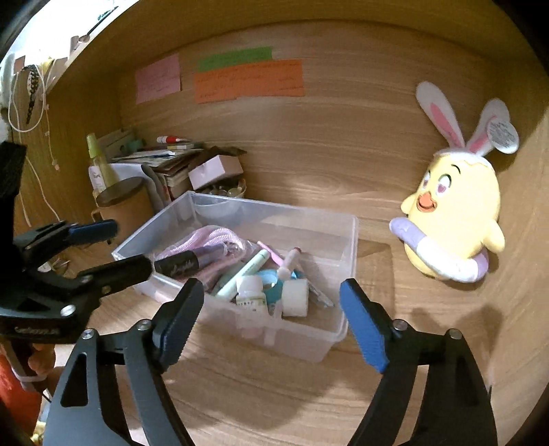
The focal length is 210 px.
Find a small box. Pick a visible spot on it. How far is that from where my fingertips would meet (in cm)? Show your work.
Where the fingertips would meet: at (272, 285), depth ≈ 12.9 cm
Small box: at (222, 166), depth ≈ 32.6 cm
Forward = object depth - fingertip depth = 32.6 - 12.9 = 19.7 cm
Right of the fingertips ≈ -8.0 cm
Down from the fingertips ≈ -13.5 cm
Total distance = √(forward² + right² + down²) = √(19.7² + (-8.0)² + (-13.5)²) = 25.2 cm
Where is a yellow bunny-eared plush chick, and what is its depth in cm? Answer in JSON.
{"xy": [448, 212], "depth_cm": 17.8}
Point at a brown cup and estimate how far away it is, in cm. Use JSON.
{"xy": [124, 202], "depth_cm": 25.9}
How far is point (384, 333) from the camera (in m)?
0.065
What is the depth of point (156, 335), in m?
0.062
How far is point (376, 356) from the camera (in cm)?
6.2
